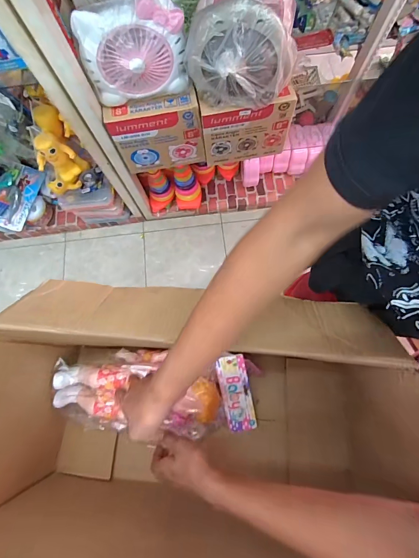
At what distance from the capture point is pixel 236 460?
2.425 ft

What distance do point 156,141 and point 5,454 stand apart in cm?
81.4

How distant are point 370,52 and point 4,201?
1598mm

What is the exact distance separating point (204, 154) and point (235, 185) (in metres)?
0.494

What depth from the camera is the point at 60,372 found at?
69.9 centimetres

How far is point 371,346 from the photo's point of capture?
46.7cm

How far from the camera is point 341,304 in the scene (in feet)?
1.811

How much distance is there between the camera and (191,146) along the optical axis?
96.9 centimetres

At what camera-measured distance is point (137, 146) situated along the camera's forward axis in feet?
3.027

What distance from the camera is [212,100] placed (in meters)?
0.784

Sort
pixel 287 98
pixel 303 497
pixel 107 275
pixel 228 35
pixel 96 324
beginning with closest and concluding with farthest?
pixel 303 497 → pixel 96 324 → pixel 228 35 → pixel 287 98 → pixel 107 275

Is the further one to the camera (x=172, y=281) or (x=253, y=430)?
(x=172, y=281)

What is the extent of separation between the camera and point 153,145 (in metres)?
0.935

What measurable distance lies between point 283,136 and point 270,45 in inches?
13.92

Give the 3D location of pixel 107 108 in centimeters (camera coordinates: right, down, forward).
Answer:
(-28.8, -49.4, 81.5)

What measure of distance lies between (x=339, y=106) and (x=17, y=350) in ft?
4.815

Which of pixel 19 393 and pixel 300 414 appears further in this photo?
pixel 300 414

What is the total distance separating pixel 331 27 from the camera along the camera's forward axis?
0.946 meters

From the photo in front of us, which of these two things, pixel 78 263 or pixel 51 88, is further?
pixel 78 263

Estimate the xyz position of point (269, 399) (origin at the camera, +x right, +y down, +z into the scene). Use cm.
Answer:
(13.7, 25.5, 78.1)

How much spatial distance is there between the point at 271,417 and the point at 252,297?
0.501 metres

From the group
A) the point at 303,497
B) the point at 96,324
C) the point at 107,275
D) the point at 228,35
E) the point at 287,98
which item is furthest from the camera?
the point at 107,275

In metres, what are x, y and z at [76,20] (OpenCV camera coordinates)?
(-0.291, -0.568, 0.590)
